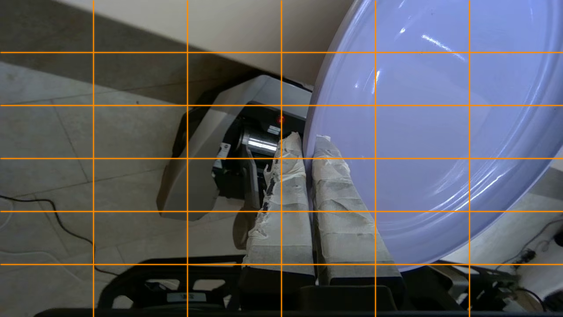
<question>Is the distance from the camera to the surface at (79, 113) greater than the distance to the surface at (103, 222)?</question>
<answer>no</answer>
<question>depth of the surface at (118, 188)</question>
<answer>112.2 cm</answer>
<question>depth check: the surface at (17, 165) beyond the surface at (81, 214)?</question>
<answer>no</answer>
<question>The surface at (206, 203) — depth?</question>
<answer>99.9 cm</answer>
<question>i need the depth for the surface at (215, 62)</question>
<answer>101.0 cm</answer>
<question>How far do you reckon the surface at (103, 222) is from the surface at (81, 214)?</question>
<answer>8.4 cm</answer>
